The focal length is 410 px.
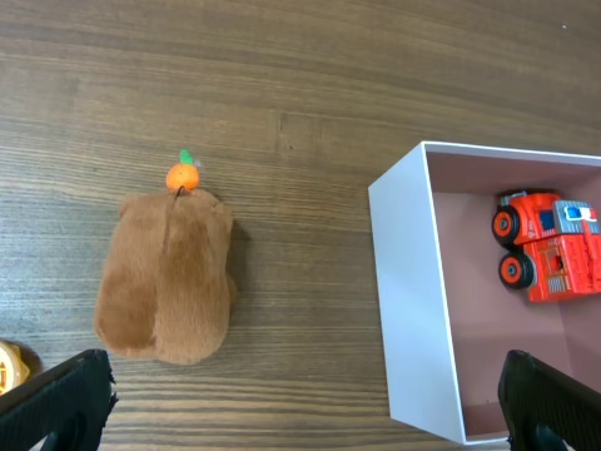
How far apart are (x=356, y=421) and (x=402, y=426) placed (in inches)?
1.53

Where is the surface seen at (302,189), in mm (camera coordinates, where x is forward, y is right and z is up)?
(345, 2, 30)

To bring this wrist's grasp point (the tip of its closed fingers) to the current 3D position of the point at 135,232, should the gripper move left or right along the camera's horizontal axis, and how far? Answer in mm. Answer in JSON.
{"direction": "left", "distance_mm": 92}

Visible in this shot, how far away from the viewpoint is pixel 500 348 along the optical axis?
35.0cm

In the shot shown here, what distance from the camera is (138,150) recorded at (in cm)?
31.9

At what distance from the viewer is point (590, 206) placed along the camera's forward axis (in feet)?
1.113

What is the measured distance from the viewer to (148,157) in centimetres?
32.0

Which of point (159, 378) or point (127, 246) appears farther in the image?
point (159, 378)

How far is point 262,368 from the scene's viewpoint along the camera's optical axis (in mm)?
298

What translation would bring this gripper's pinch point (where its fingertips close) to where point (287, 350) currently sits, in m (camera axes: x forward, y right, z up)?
(0.211, -0.011, -0.060)

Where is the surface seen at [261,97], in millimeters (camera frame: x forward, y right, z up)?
(360, -35, 113)

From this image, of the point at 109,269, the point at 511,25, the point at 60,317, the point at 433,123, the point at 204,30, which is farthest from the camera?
the point at 511,25

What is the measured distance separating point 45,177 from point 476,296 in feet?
1.184

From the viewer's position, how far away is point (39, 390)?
0.072 metres

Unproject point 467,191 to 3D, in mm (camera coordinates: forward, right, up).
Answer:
(377, 157, 32)

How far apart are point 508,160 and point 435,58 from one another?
17.3cm

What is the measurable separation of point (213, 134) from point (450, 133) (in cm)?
23.2

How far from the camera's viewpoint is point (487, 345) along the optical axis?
1.140 ft

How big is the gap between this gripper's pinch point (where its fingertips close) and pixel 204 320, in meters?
0.143

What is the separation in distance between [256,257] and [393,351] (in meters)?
0.127

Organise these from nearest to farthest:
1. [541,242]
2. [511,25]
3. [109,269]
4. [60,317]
[109,269]
[60,317]
[541,242]
[511,25]

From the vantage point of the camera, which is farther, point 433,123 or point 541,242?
point 433,123

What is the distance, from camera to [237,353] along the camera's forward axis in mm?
297

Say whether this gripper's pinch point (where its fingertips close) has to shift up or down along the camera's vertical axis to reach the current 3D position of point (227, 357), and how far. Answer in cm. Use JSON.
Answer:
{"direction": "down", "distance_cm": 6.2}

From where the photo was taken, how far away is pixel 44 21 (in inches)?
12.97

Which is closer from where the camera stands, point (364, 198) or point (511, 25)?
point (364, 198)

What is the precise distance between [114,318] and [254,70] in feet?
0.811
